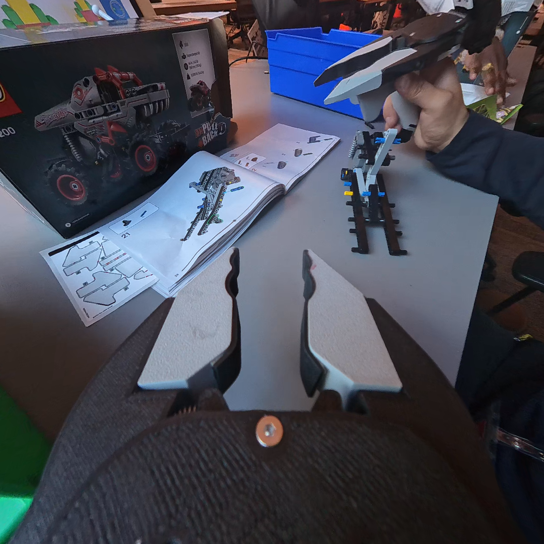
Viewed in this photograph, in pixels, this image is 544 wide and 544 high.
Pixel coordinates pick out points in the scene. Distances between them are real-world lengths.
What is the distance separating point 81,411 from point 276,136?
446 mm

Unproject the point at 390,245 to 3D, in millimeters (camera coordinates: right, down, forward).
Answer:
(123, -27, 239)

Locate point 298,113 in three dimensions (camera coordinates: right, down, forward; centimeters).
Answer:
(5.6, -33.4, 48.0)

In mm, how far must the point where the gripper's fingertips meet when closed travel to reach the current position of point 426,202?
258

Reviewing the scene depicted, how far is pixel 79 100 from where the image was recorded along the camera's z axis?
7.94 inches

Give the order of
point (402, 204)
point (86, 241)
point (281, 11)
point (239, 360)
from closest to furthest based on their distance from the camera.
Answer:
point (239, 360), point (86, 241), point (402, 204), point (281, 11)

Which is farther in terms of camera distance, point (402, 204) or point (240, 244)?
point (402, 204)

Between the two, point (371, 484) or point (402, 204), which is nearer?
point (371, 484)

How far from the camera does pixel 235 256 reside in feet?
0.408

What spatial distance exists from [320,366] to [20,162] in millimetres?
278

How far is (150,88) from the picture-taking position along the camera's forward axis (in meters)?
0.245

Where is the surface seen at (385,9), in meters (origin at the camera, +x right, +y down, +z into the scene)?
(1.793, -4.158, 3.615)

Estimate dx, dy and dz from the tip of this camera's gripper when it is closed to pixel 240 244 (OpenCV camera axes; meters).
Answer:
(-0.033, -0.015, 0.092)

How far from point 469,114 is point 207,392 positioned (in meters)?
0.414

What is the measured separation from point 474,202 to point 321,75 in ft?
0.869

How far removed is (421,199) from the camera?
300 millimetres

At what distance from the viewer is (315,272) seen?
108mm

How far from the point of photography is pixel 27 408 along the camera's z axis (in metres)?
0.149

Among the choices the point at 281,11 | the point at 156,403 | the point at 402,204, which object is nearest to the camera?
the point at 156,403

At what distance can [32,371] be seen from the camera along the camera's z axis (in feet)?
0.533

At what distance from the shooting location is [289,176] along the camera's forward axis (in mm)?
317

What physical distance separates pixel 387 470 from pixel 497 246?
70.34 inches

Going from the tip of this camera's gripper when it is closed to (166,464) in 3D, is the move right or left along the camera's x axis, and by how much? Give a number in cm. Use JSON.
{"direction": "left", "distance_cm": 2.1}

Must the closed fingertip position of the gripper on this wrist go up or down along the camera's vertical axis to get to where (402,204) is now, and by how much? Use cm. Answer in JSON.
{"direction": "up", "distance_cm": 7.2}

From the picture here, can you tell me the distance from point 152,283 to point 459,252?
0.312m

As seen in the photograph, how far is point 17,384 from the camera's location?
0.516 ft

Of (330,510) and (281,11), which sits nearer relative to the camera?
(330,510)
